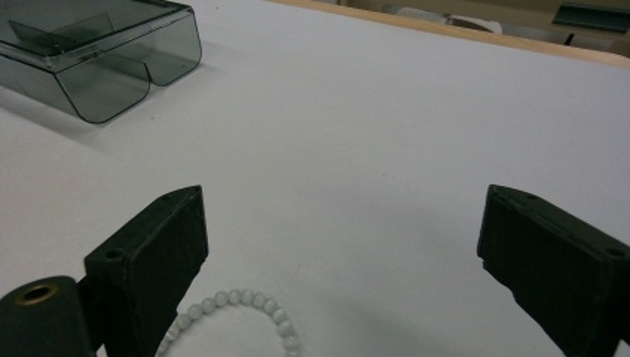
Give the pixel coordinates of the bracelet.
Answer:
[236,319]

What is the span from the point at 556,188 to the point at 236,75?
24.9 centimetres

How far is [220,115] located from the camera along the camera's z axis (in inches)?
9.34

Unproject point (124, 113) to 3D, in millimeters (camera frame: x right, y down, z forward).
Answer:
(-141, -49, 238)

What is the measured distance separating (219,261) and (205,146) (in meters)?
0.089

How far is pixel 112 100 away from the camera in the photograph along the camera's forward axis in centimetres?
22.8

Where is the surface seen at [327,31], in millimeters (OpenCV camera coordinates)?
(15, -160, 349)

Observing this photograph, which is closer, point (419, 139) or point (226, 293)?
point (226, 293)

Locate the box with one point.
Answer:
[97,57]

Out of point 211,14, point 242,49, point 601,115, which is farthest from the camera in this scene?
point 211,14

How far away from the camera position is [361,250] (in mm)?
157

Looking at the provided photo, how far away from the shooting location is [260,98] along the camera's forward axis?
0.830ft

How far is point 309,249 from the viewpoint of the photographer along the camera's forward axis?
157 millimetres

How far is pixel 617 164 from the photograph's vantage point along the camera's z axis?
8.01 inches

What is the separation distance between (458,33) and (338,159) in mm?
307

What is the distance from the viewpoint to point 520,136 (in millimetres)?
223

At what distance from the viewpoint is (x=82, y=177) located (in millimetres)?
190

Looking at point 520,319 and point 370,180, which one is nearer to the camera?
point 520,319

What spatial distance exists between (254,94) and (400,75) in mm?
128
